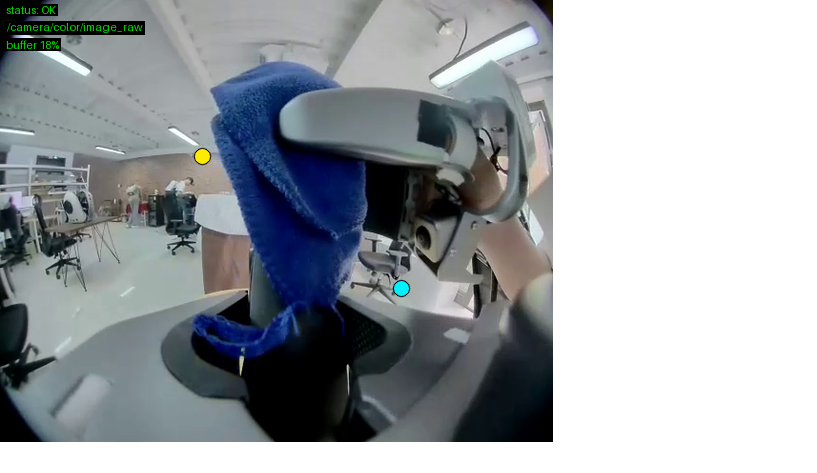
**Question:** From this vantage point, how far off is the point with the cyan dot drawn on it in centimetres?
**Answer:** 140 centimeters

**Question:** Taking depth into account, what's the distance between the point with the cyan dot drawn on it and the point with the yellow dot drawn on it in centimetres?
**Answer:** 548 centimeters

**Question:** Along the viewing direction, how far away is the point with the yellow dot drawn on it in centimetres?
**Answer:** 397 centimeters

